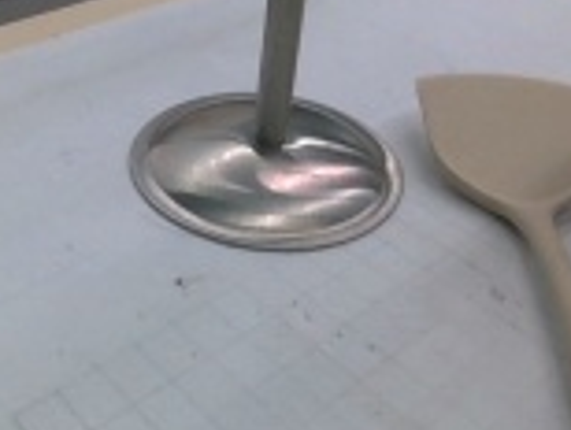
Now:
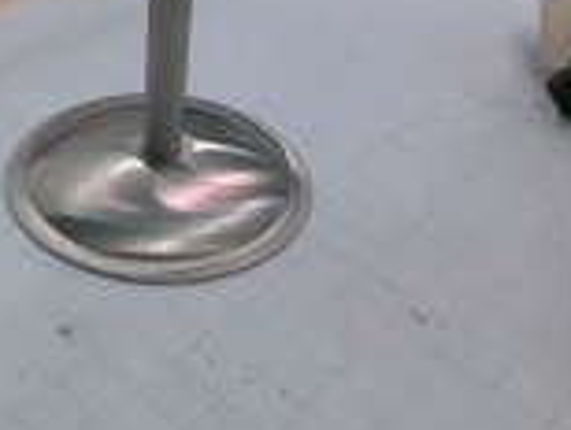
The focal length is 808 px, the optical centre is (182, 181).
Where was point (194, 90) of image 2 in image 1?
[300, 91]
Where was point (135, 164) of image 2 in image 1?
[244, 151]
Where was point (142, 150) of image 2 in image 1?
[252, 137]
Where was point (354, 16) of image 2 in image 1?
[451, 34]
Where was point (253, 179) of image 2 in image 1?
[350, 172]
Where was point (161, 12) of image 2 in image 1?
[277, 13]
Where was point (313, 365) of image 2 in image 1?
[398, 326]
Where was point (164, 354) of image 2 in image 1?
[266, 307]
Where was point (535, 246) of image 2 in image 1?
out of view
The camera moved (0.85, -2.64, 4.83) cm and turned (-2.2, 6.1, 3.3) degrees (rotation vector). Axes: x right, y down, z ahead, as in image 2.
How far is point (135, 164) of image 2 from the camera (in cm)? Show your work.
Match in image 1: (244, 151)
Lens distortion: small
Without the rotation = (244, 151) rotated by (2.2, -6.1, -3.3) degrees = (155, 119)
Shift in y = 119 - 164 = -45 px
Pixels from centre = 119 - 181 = -62 px
Depth = (focal length * move down - pixels from centre * move ahead) / shift = (808 * (-2.64) - (-62) * 4.83) / (-45) = (-2133.12 - (-299.46)) / (-45) = -1833.66 / (-45) = 40.7 cm
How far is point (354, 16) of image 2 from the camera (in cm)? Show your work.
Match in image 1: (451, 34)
Lens distortion: small
Without the rotation = (451, 34) rotated by (2.2, -6.1, -3.3) degrees = (351, -6)
Shift in y = -6 - 16 = -22 px
Pixels from centre = -6 - 181 = -187 px
Depth = (focal length * move down - pixels from centre * move ahead) / shift = (808 * (-2.64) - (-187) * 4.83) / (-22) = (-2133.12 - (-903.21)) / (-22) = -1229.91 / (-22) = 55.9 cm
